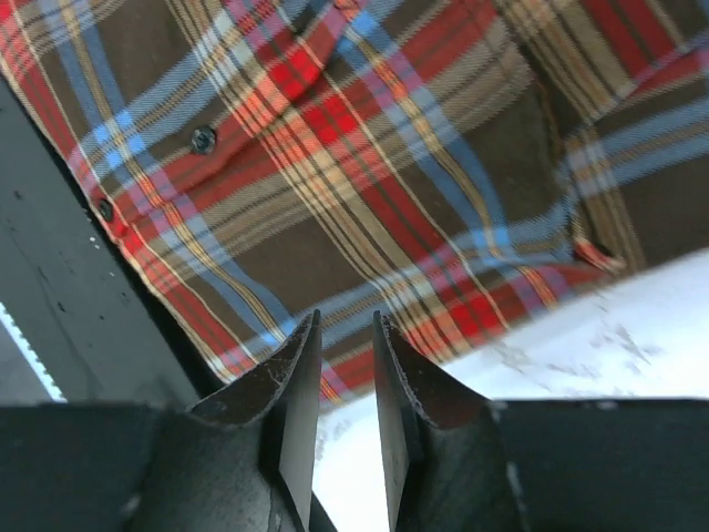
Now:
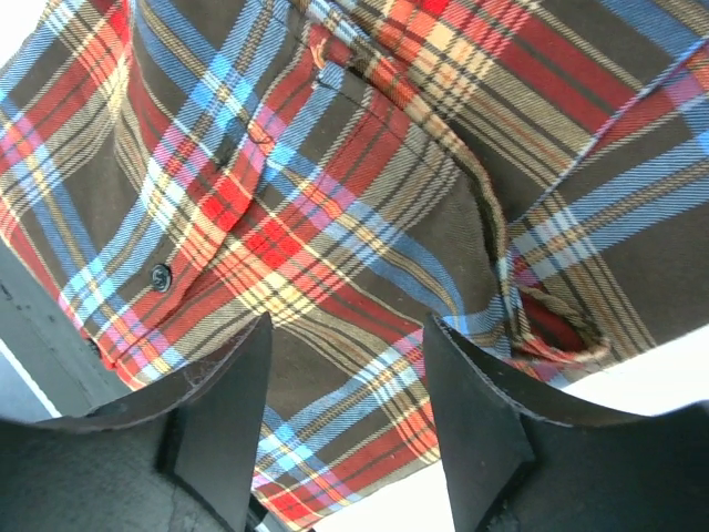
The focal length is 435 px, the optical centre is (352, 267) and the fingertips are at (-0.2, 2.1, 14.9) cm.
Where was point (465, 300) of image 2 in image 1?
[507, 213]
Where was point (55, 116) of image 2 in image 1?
out of view
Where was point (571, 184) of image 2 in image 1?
[605, 123]
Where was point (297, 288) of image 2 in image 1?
[342, 171]
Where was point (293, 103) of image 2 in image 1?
out of view
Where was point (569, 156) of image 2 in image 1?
[611, 96]
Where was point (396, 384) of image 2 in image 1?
[409, 293]
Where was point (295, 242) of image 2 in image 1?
[354, 120]
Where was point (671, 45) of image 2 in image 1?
out of view
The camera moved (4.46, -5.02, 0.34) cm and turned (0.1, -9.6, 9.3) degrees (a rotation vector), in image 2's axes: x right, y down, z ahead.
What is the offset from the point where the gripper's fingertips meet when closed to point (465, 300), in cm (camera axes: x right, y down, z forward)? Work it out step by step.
Same point in image 1: (507, 213)
Lens distortion: small
With the camera's turn undone = (507, 213) rotated by (-0.1, 9.6, -9.3) degrees = (583, 177)
Parallax in y = 177 - 300 = -123 px
Pixels from centre = 177 - 267 = -90 px
Depth = (focal length * move down - pixels from centre * move ahead) / parallax = (435 * (-5.02) - (-90) * 0.34) / (-123) = (-2183.7 - (-30.6)) / (-123) = -2153.1 / (-123) = 17.5 cm
Right of the camera = (x - centre x) * depth / focal length = (465 - 352) * 17.5 / 435 = 4.5 cm
Down from the camera = (y - centre y) * depth / focal length = (300 - 267) * 17.5 / 435 = 1.3 cm
Offset = (right, down, depth) - fingertips = (4.5, 1.3, 17.5) - (-0.2, 2.1, 14.9) = (4.7, -0.8, 2.6) cm
Would closing now pinch that exact spot? no
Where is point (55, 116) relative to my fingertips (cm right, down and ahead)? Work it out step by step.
Same point in image 1: out of view, so can't triangulate
Depth ~ 20.9 cm
Right of the camera ~ -14.5 cm
Down from the camera ~ -7.3 cm
Offset = (right, down, depth) - fingertips = (-14.5, -7.3, 20.9) - (-0.2, 2.1, 14.9) = (-14.3, -9.4, 6.0) cm
Would closing now pinch that exact spot? no
